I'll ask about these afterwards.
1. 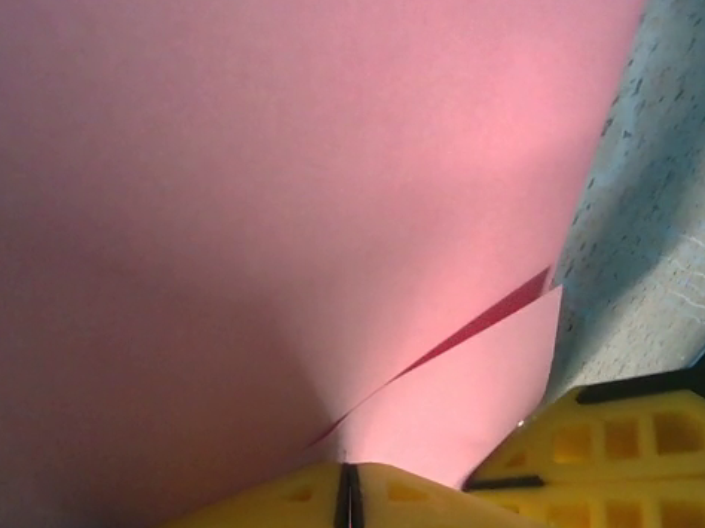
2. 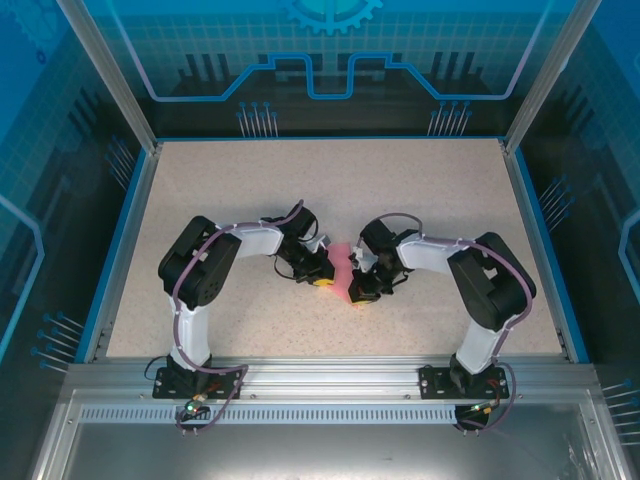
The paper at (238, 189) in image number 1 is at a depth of 0.053 metres.
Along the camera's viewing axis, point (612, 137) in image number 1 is 0.109 metres out.
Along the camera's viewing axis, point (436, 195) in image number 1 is 0.076 metres out.
